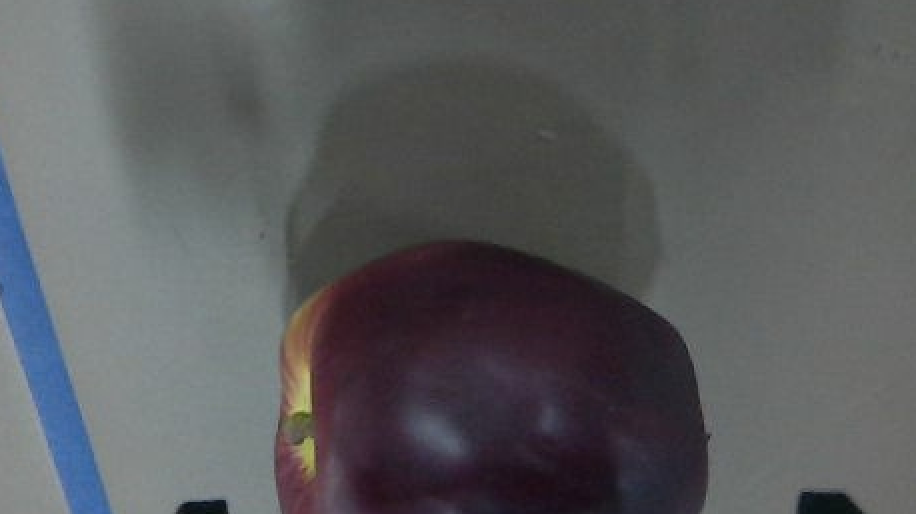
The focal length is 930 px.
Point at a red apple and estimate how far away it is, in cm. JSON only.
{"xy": [491, 445], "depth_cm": 15.9}
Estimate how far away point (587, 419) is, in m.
0.163
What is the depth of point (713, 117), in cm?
18.8
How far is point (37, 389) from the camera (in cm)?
19.8
